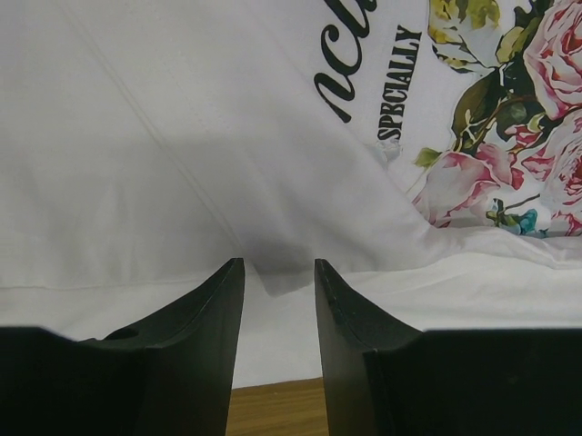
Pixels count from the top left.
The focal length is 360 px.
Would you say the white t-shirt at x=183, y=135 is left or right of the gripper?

left

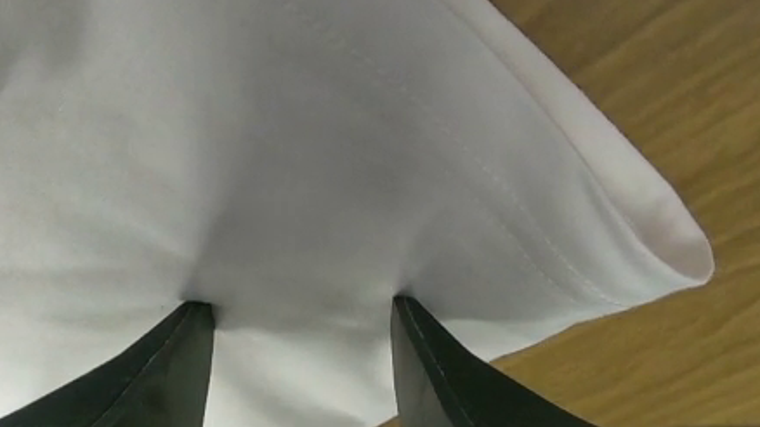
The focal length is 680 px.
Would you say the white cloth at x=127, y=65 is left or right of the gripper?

left

